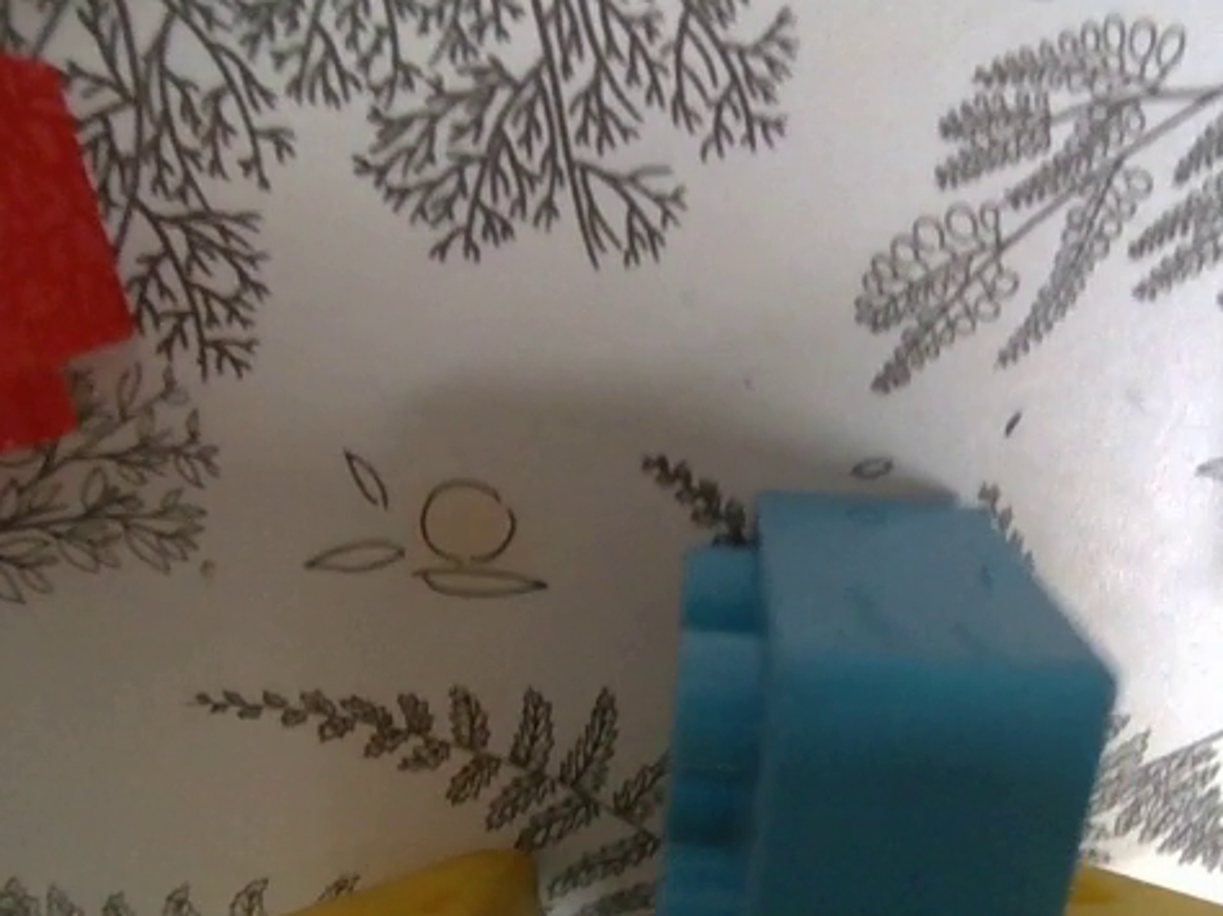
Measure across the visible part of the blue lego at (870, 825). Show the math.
Physical span ≈ 2.5 cm
Edge pixels: (669, 809), (1080, 843)
Span in the image = sqrt((1080 - 669)^2 + (843 - 809)^2) = 412 px
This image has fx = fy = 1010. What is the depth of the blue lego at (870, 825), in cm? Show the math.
Distance from the camera = focal length * physical span / span in the image = 1010 * 2.5 / 412 = 6.1 cm
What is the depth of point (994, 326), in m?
0.081
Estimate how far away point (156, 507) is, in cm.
8.0
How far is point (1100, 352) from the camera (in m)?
0.082
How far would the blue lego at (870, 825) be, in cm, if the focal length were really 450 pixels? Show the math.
Distance from the camera = focal length * physical span / span in the image = 450 * 2.5 / 412 = 2.7 cm
